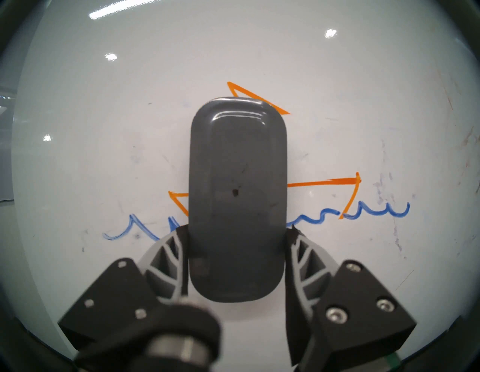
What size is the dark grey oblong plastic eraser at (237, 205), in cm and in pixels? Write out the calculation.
Real size ≈ 12.8 cm
Endpoints: (235, 302), (240, 97)
Apparent size = √((240 - 235)² + (302 - 97)²) = 205 px
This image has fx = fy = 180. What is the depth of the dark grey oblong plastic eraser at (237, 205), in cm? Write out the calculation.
Depth = focal length × real size / apparent size = 180 × 12.8 / 205 = 11.2 cm
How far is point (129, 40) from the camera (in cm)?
12.8
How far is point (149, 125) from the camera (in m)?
0.132
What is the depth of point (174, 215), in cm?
13.6
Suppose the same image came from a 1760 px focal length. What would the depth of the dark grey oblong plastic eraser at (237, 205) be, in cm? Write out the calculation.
Depth = focal length × real size / apparent size = 1760 × 12.8 / 205 = 109.9 cm
